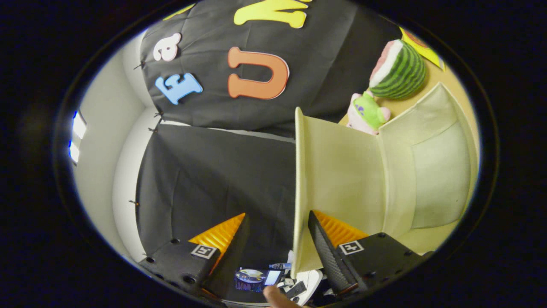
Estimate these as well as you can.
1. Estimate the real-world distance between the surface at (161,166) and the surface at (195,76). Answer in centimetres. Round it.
It's about 66 centimeters.
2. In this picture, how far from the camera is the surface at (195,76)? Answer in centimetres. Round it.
Roughly 51 centimeters.
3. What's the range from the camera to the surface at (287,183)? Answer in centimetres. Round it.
It's roughly 79 centimeters from the lens.
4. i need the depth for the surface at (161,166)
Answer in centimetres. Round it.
Somewhere near 65 centimeters.
